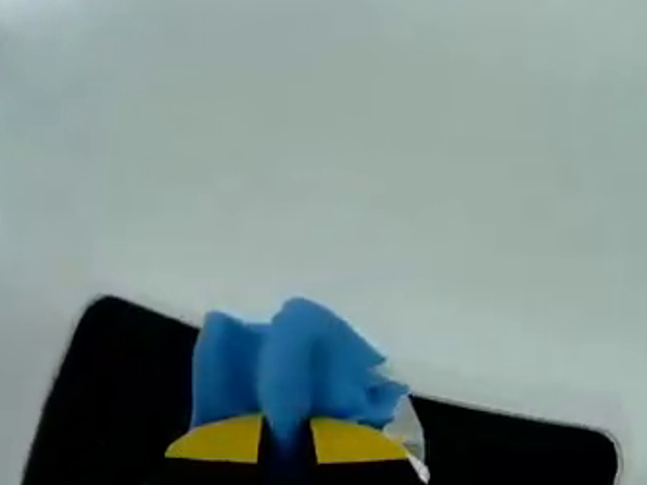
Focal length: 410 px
**Camera distance of point column 491, row 63?**
About 200 millimeters.

**Order point column 221, row 462 and point column 500, row 121 by distance to the camera: which is closest?**
Point column 221, row 462.

**Say which is nearer to the lens: point column 545, row 193 or point column 99, row 111.**
Point column 545, row 193.

**Can you see whether point column 448, row 6 or point column 438, row 394 is farther from the camera?**
Point column 448, row 6.

**Between point column 221, row 462 and point column 545, row 193, how far is it?**
About 166 millimeters.

**In the actual world, point column 491, row 63 is how far from point column 500, row 121?**
About 43 millimeters.

